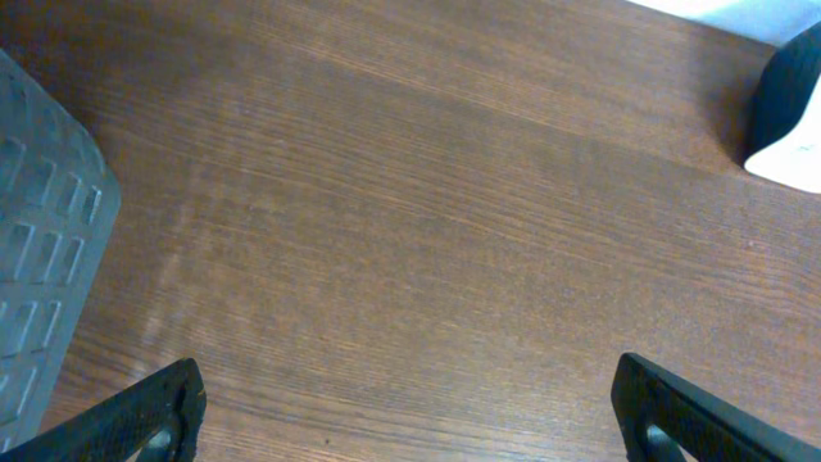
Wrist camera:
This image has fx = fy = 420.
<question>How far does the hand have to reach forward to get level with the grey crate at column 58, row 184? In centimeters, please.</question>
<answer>Roughly 13.1 cm ahead of the tips.</answer>
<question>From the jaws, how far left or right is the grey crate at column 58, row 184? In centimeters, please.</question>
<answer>18.3 cm to the left, approximately.</answer>
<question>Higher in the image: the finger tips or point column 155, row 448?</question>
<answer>The finger tips are higher in the image.</answer>
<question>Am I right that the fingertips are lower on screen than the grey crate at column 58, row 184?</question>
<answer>Yes.</answer>
